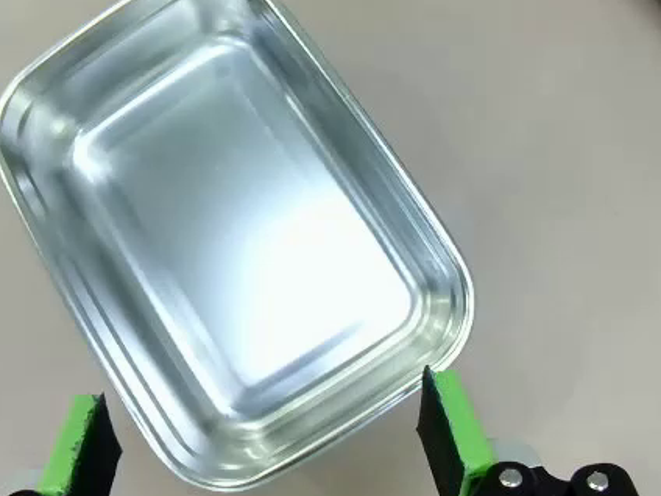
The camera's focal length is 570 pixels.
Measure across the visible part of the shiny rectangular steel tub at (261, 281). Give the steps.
True span ≈ 12.7 cm
Opposite edges: (76, 318), (373, 127)
Apparent span = √((373 - 76)² + (318 - 127)²) = 353 px
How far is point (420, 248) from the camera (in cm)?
21.4
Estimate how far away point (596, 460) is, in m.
0.21
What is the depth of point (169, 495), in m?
0.24
